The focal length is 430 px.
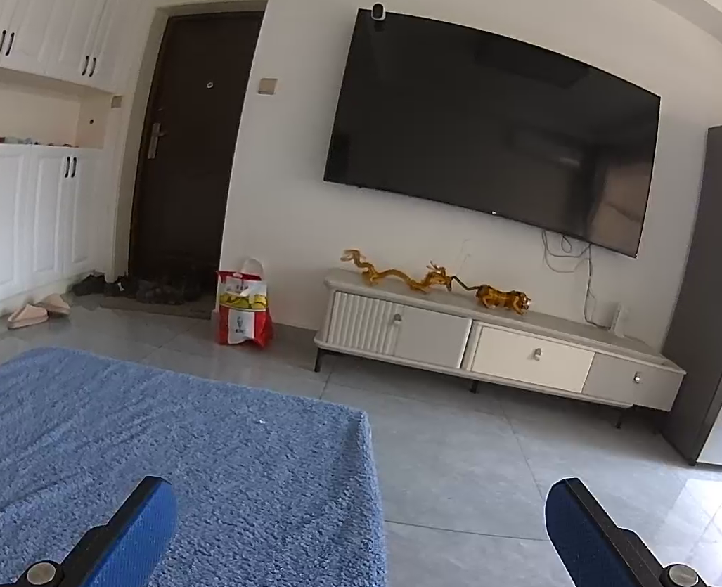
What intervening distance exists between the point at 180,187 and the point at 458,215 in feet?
6.070

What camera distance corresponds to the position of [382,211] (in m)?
1.970

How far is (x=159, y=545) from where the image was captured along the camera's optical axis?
3.48 inches

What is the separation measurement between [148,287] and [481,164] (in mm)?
2012

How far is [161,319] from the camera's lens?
217.8 centimetres

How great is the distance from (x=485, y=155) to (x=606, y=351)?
1.032 meters

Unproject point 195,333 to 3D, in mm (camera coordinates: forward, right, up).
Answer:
(2052, -828, -184)

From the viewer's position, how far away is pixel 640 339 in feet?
6.412

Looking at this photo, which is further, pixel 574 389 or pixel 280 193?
pixel 280 193

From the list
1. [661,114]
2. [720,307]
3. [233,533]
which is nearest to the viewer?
[233,533]

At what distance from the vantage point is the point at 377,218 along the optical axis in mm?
1978

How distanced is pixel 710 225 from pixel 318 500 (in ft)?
7.510

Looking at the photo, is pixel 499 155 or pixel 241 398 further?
pixel 499 155

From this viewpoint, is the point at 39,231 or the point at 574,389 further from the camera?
the point at 39,231

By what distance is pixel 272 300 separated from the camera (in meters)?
2.109

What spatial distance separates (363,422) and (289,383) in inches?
46.76

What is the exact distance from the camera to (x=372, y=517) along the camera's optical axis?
0.381m

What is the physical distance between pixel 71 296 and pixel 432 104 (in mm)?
2321

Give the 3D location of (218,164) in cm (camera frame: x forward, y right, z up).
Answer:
(263.6, -91.6, 85.7)

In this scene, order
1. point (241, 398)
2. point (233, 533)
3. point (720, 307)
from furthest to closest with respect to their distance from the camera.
point (720, 307), point (241, 398), point (233, 533)

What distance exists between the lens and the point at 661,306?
1.907 m

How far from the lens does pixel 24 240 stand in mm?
1874

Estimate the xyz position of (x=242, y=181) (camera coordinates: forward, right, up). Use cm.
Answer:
(203.1, -57.6, 55.9)
